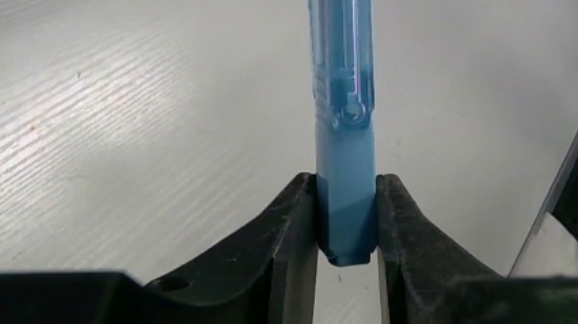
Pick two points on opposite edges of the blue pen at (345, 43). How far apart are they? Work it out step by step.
True span ≈ 1.4 cm
Opposite edges: (313, 45), (371, 42)
Span in the image = √((371 − 313)² + (45 − 42)²) = 58 px
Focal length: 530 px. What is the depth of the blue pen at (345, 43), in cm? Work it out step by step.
Distance = focal length × true span / span in the image = 530 × 1.4 / 58 = 12.8 cm
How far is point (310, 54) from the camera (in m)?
0.370
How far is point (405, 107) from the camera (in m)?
0.389
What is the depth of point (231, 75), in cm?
32.0
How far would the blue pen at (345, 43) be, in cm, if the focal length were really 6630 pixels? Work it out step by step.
Distance = focal length × true span / span in the image = 6630 × 1.4 / 58 = 160.0 cm
